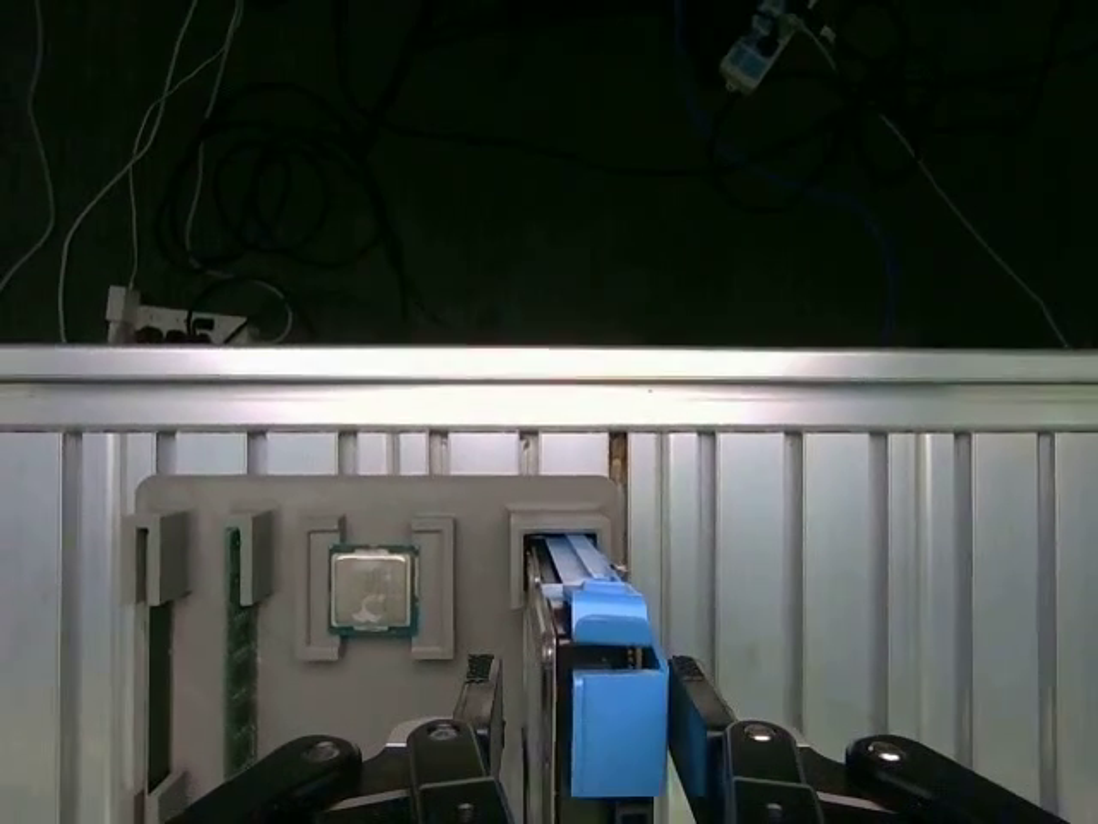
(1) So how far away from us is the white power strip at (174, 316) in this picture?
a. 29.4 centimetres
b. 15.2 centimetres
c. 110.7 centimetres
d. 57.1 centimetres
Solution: c
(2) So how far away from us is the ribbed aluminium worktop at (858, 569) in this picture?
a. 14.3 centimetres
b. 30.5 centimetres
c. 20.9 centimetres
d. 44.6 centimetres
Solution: b
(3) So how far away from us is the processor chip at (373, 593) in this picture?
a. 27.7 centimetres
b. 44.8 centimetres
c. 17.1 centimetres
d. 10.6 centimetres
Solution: a
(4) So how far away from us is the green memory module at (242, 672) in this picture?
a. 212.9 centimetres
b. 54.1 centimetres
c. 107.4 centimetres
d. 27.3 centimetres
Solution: d
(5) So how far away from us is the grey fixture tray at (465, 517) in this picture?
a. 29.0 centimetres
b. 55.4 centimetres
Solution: a
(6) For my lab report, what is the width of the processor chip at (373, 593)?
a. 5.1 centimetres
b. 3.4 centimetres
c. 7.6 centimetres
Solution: b
